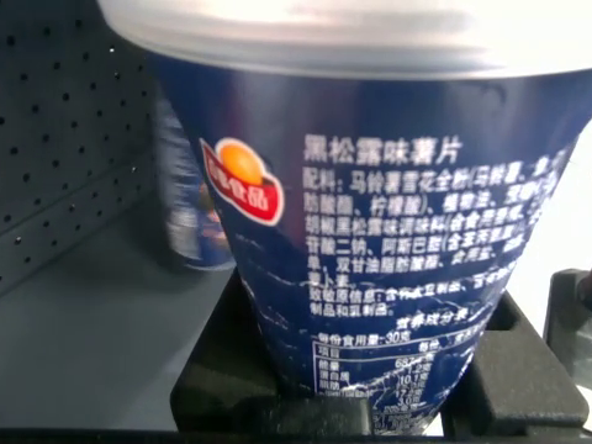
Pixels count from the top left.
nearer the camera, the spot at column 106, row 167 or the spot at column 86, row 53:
the spot at column 86, row 53
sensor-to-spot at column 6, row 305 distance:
13 inches
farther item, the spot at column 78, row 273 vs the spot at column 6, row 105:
the spot at column 78, row 273
